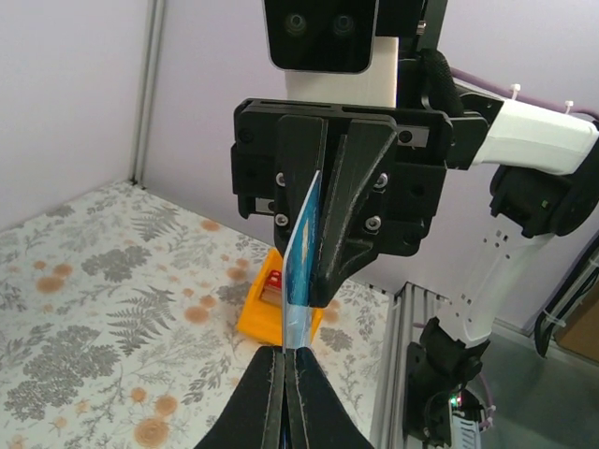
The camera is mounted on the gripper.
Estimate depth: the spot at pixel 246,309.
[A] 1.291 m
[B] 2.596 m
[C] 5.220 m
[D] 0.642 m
[D]
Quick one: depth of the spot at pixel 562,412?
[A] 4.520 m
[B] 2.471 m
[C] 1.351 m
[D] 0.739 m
[D]
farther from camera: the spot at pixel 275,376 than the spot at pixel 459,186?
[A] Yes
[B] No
[B]
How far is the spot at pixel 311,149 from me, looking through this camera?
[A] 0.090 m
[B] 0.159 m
[B]
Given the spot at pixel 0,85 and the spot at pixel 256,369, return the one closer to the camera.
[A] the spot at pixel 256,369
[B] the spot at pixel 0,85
[A]
